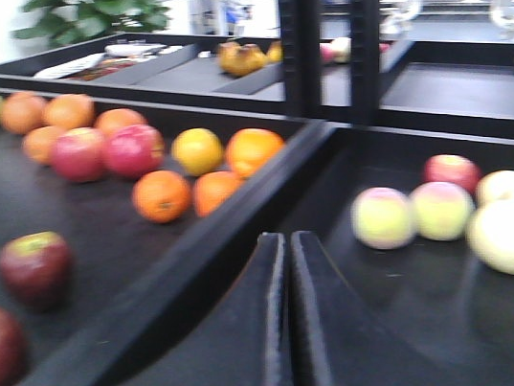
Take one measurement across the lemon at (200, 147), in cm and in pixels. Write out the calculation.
Real size ≈ 7.6 cm
Endpoints: (182, 166), (214, 134)
Size in the image = √((214 − 182)² + (166 − 134)²) = 45 px
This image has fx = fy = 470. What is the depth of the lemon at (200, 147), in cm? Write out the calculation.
Depth = focal length × real size / size in the image = 470 × 7.6 / 45 = 79.4 cm
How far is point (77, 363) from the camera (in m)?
0.37
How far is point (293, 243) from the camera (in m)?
0.12
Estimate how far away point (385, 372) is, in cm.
6.3
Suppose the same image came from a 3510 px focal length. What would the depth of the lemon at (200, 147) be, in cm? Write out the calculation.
Depth = focal length × real size / size in the image = 3510 × 7.6 / 45 = 592.8 cm
